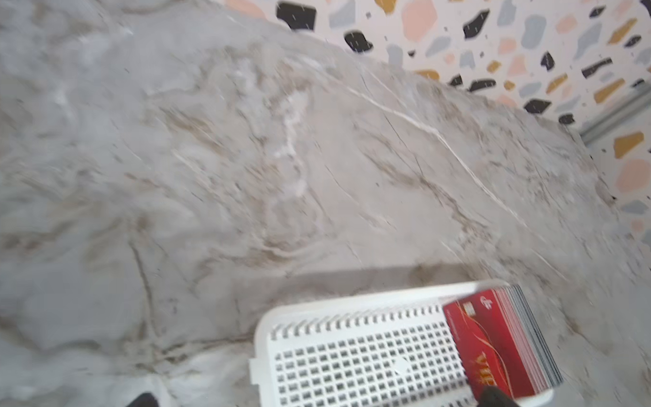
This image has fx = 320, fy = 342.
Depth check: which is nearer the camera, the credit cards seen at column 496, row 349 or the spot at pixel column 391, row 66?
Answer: The credit cards seen at column 496, row 349
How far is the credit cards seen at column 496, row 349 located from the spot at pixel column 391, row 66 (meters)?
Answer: 0.390 meters
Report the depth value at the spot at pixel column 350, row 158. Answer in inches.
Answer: 14.9 inches
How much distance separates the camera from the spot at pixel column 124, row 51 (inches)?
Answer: 12.5 inches
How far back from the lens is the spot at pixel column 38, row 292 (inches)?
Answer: 7.9 inches
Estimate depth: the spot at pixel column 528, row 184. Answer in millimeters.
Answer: 515 millimeters
